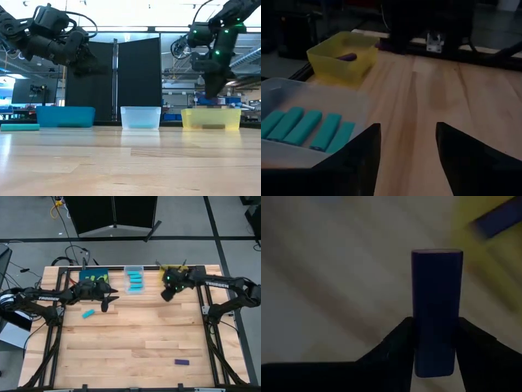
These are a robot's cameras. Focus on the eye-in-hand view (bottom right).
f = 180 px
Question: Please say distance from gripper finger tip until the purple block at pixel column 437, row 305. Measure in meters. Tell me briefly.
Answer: 0.025 m.

